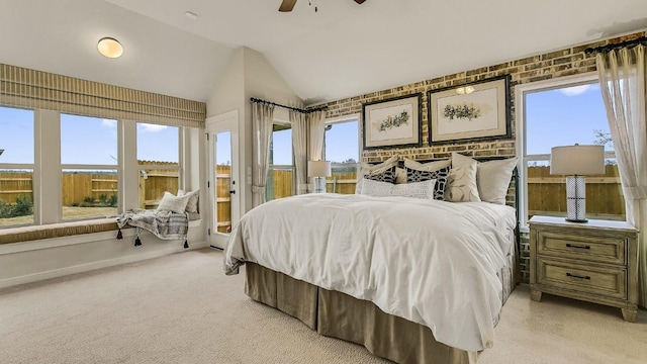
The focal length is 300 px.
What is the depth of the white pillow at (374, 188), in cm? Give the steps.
Edges: (360, 185), (392, 191)
Real size ~ 36.0 cm
Size in the image = sqrt((392 - 360)**2 + (191 - 185)**2) = 33 px
Depth = focal length * real size / size in the image = 300 * 36.0 / 33 = 327.3 cm
